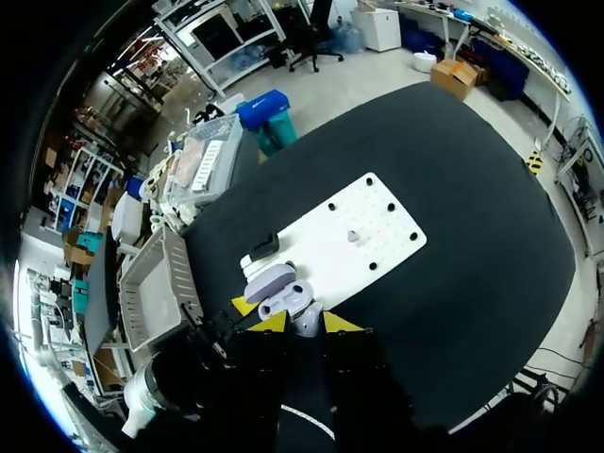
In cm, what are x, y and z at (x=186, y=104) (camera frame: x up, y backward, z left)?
(253.4, -265.4, 228.0)

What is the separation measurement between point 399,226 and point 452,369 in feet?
0.87

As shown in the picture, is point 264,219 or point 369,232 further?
point 264,219

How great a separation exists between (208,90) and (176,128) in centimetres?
90.5

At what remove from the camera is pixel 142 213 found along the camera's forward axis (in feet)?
4.11

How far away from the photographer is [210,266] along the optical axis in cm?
40.1

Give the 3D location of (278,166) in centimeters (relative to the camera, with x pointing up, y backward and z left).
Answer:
(15.4, -41.2, 5.9)

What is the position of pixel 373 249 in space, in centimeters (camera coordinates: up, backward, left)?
(-2.0, -29.7, -10.4)

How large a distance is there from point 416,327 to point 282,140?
136.0cm

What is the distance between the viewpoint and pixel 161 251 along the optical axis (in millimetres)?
452

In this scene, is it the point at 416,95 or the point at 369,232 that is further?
the point at 416,95

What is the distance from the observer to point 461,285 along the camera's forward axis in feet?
0.79

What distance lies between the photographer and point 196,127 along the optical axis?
65.3cm

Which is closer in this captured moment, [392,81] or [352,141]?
[352,141]

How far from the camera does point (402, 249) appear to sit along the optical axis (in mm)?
282

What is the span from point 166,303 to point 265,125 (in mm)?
1225

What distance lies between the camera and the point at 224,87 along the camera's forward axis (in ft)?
6.80

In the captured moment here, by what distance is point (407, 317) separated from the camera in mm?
259

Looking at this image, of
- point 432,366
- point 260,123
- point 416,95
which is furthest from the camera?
point 260,123

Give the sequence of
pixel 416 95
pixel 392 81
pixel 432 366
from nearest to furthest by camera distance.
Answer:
pixel 432 366 → pixel 416 95 → pixel 392 81

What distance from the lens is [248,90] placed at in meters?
1.99

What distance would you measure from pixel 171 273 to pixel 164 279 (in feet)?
0.54

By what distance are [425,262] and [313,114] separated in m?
1.64
